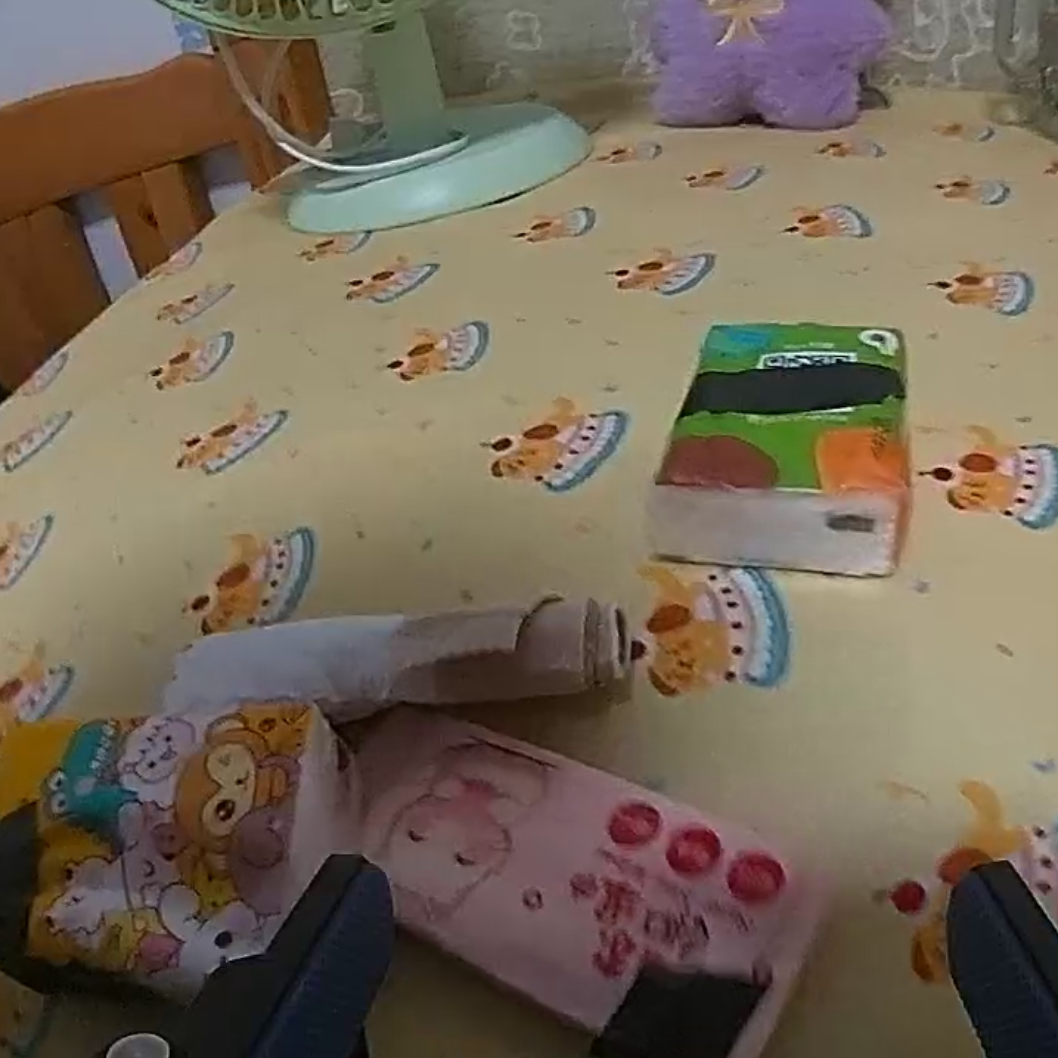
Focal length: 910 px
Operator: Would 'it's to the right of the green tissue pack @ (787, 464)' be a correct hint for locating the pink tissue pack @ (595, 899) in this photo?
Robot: no
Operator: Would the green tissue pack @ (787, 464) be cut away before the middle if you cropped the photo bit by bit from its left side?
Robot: no
